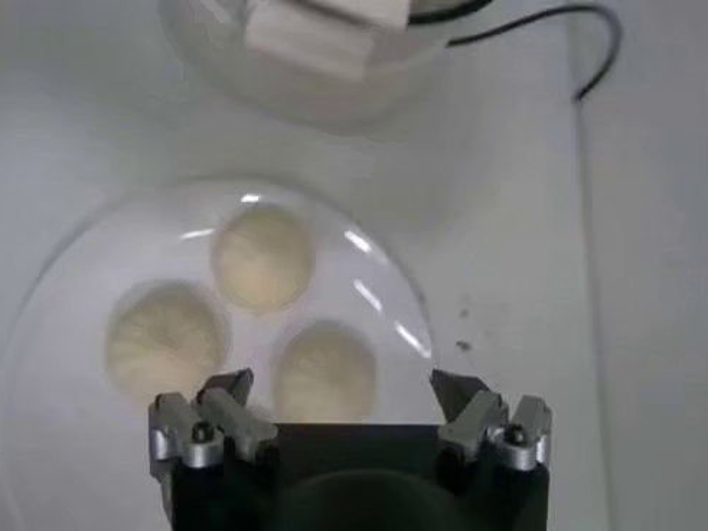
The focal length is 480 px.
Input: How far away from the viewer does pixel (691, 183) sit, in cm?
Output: 41.7
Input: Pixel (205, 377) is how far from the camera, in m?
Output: 0.342
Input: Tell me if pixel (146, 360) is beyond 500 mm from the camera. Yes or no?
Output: no
